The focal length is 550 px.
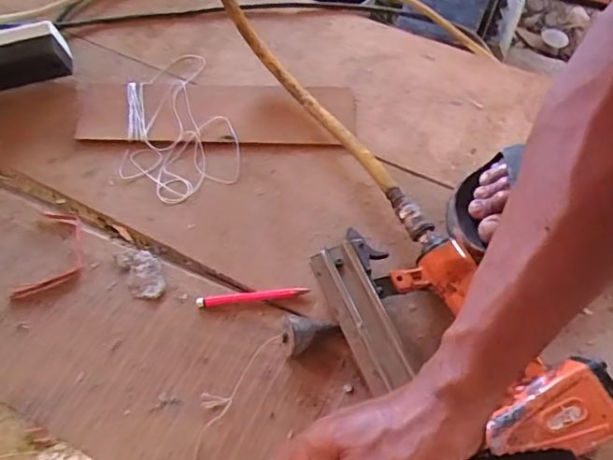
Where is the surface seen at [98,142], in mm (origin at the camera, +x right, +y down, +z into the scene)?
(-227, -96, 596)

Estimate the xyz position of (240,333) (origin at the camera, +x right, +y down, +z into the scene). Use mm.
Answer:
(-59, 93, 490)

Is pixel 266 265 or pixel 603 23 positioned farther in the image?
pixel 266 265

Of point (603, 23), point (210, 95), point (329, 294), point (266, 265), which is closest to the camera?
point (603, 23)

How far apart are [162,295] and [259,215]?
0.123 m

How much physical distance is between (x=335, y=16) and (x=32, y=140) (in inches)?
15.45

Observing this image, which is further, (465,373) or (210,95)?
(210,95)

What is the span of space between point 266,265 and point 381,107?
23.1 cm

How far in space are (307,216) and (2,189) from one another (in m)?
0.324

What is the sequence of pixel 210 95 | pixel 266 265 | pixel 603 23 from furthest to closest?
pixel 210 95
pixel 266 265
pixel 603 23

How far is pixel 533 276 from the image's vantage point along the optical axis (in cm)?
29.5

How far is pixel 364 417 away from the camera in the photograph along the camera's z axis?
32.0 centimetres

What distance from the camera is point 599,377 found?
16.22 inches

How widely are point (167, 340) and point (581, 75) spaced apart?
0.381 metres

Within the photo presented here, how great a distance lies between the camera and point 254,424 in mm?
450

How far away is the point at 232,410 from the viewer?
1.489ft

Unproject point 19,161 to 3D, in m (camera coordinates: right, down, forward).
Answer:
(-0.309, -0.074, 0.586)

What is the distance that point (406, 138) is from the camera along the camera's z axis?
59.4cm

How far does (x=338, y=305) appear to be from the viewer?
1.531 feet

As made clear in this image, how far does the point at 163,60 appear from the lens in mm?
658

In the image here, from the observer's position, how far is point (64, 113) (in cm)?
61.0

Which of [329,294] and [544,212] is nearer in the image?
[544,212]

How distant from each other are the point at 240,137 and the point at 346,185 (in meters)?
0.128
